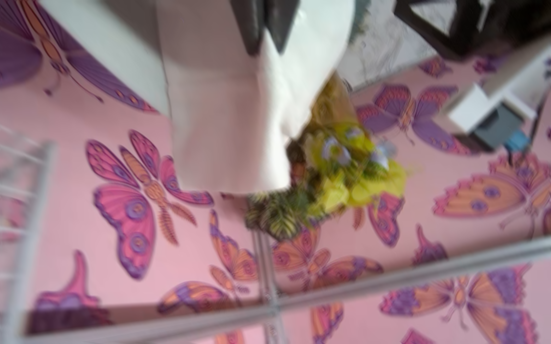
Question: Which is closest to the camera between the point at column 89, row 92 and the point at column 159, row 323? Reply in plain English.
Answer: the point at column 159, row 323

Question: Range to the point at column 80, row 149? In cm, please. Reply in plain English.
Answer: The point at column 80, row 149 sits about 29.3 cm away.

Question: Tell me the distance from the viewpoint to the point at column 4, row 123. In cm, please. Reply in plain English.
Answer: Roughly 23.3 cm from the viewpoint.

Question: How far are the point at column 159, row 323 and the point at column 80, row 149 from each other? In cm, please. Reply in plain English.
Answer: Straight line: 21.4 cm.

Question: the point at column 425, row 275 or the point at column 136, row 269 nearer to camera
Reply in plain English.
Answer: Going with the point at column 136, row 269.

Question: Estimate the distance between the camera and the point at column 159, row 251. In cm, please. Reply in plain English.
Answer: Around 34.9 cm.

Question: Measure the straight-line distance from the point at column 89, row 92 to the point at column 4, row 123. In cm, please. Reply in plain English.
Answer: Straight line: 11.1 cm.

